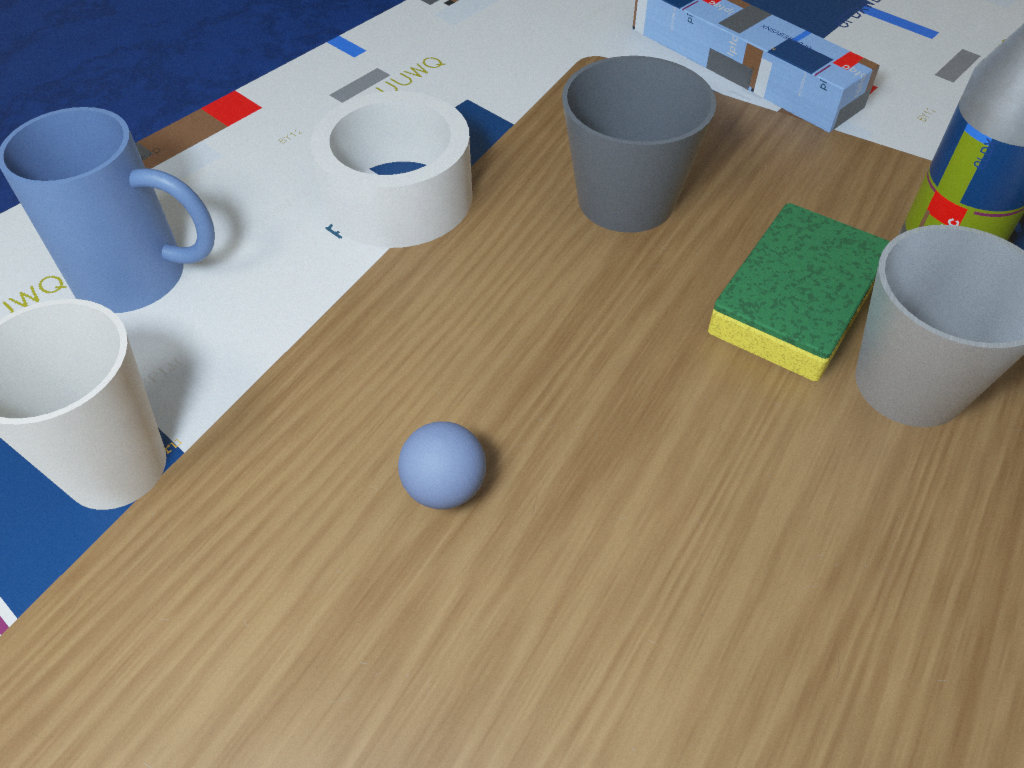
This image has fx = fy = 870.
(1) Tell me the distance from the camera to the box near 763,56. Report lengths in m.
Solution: 0.626 meters or so.
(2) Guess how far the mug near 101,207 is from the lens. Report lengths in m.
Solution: I'd estimate 0.461 meters.
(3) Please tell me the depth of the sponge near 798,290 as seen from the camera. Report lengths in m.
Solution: Close to 0.487 meters.
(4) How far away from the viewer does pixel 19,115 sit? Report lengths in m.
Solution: About 2.074 meters from the camera.
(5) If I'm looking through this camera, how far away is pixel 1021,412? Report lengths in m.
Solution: Somewhere near 0.466 meters.
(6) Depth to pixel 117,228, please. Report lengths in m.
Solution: Somewhere near 0.475 meters.
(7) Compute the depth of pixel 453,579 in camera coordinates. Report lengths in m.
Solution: 0.408 meters or so.
